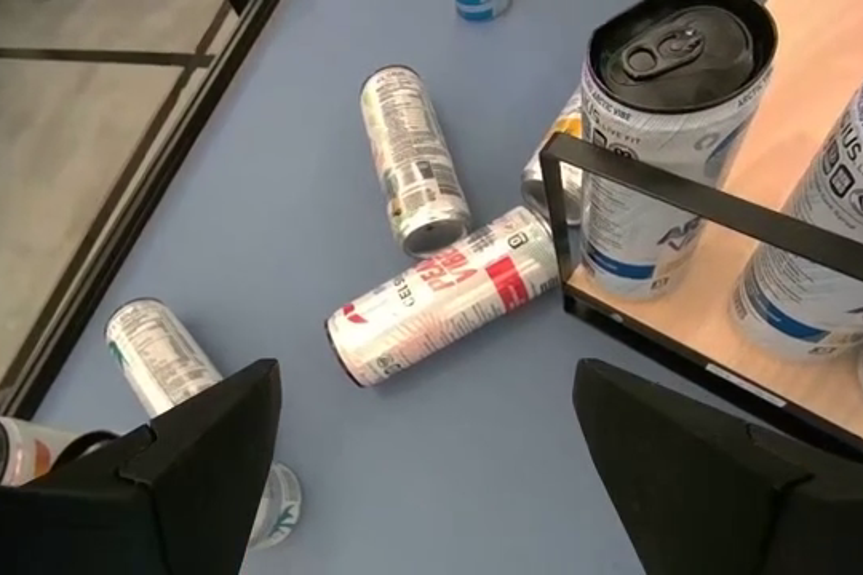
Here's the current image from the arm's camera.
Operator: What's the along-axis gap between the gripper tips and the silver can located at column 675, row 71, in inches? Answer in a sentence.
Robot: The silver can located at column 675, row 71 lies ahead of the gripper tips, along the gripper axis, by 3.1in.
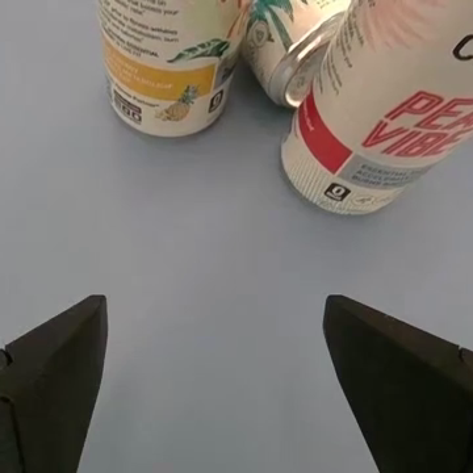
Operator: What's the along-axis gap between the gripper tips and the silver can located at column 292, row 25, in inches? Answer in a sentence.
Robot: The silver can located at column 292, row 25 lies ahead of the gripper tips, along the gripper axis, by 3.6in.
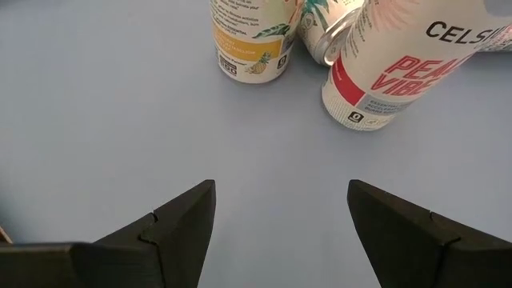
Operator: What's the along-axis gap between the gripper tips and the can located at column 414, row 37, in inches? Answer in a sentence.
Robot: The can located at column 414, row 37 lies ahead of the gripper tips, along the gripper axis, by 0.8in.
